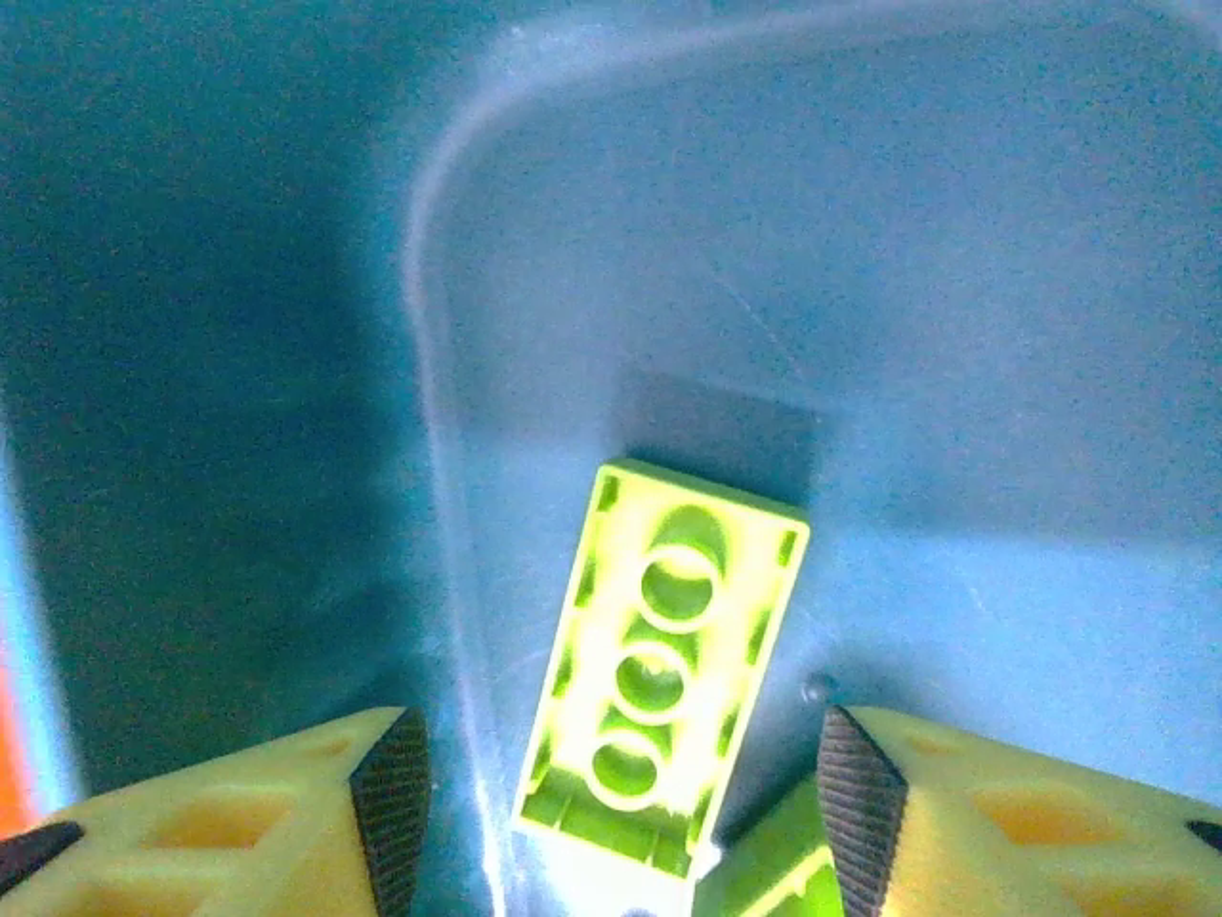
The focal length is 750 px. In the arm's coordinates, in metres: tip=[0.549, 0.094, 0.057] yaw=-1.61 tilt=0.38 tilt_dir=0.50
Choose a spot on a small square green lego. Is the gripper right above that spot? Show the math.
Small square green lego: at (684, 572)
Going straight down, the gripper lands at: (657, 662)
Offset right in the picture: about 0.004 m
Offset up in the picture: about 0.016 m
Picture right, in the arm's axes = (cos(yaw), sin(yaw)) = (cos(-1.61), sin(-1.61)) = (-0.039, -0.999)
Picture up, in the arm's axes = (-sin(yaw), cos(yaw)) = (0.999, -0.039)
Move = offset right * picture right + offset up * picture up = 0.004 * (-0.039, -0.999) + 0.016 * (0.999, -0.039) = (0.016, -0.005) m
New position = tip + move = (0.549, 0.094) + (0.016, -0.005) = (0.565, 0.089) m
Length of the move = sqrt(0.016^2 + (-0.005)^2) = 0.017 m
Lined up (within 0.02 m)? 0.017 < 0.02, so yes
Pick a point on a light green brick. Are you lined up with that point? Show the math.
Light green brick: at (774, 874)
Going straight down, the gripper lands at: (657, 662)
Offset right in the picture: about 0.019 m
Offset up in the picture: about -0.027 m
Picture right, in the arm's axes = (cos(yaw), sin(yaw)) = (cos(-1.61), sin(-1.61)) = (-0.039, -0.999)
Picture up, in the arm's axes = (-sin(yaw), cos(yaw)) = (0.999, -0.039)
Move = offset right * picture right + offset up * picture up = 0.019 * (-0.039, -0.999) + (-0.027) * (0.999, -0.039) = (-0.028, -0.018) m
New position = tip + move = (0.549, 0.094) + (-0.028, -0.018) = (0.521, 0.076) m
Length of the move = sqrt((-0.028)^2 + (-0.018)^2) = 0.033 m
Lined up (within 0.02 m)? 0.033 >= 0.02, so no
